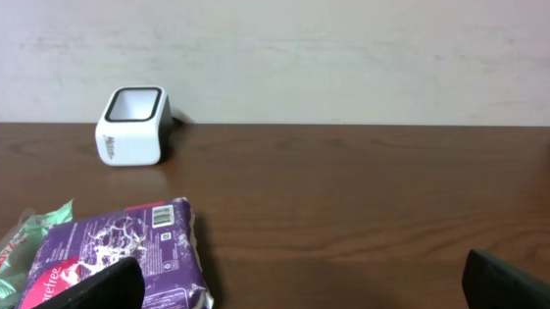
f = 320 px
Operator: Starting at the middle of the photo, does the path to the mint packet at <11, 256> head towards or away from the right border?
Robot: away from
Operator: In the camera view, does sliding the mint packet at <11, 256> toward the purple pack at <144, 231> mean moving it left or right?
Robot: right
